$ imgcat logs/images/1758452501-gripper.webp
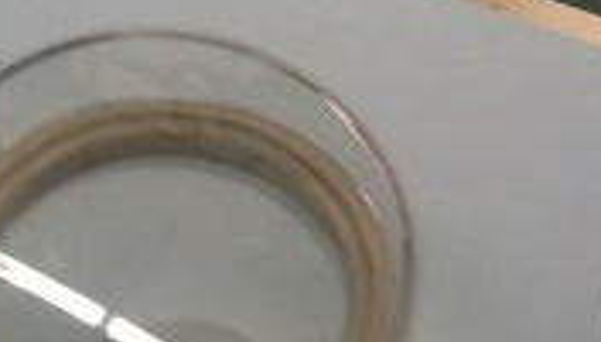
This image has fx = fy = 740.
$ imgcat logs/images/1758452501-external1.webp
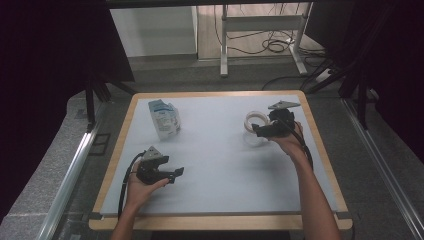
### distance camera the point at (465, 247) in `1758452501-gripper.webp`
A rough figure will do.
246 millimetres

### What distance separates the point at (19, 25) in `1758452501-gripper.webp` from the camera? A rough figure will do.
287 millimetres

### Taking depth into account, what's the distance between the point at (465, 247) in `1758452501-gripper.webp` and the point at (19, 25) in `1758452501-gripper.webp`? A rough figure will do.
188 millimetres

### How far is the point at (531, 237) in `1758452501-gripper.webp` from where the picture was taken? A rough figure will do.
252 millimetres

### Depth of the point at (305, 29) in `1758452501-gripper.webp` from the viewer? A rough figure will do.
305 millimetres

